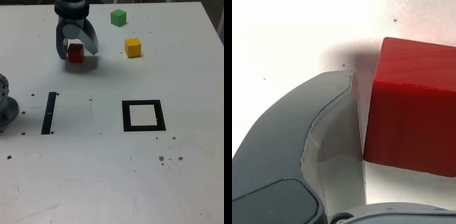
farther item, point (280, 196) vs point (437, 199): point (437, 199)
distance between point (419, 91) and the red cube at (426, 106) (millimeters): 6
point (437, 199) ↔ point (304, 13) distance (millimeters): 132
point (304, 13) depth estimate (millimeters): 147
the red cube at (426, 106) observed depth (millimeters): 110
point (277, 138) vs point (408, 116) closest: point (277, 138)
